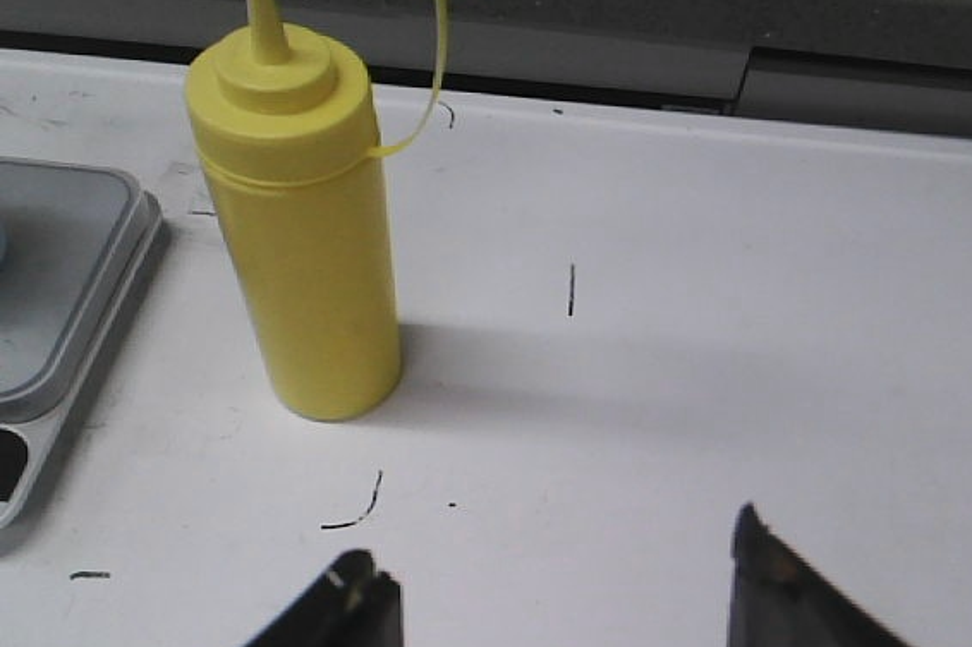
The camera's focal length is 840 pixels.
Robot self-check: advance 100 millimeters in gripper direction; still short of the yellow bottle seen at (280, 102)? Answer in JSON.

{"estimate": true}

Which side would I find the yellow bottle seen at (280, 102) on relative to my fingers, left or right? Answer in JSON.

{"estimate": "left"}

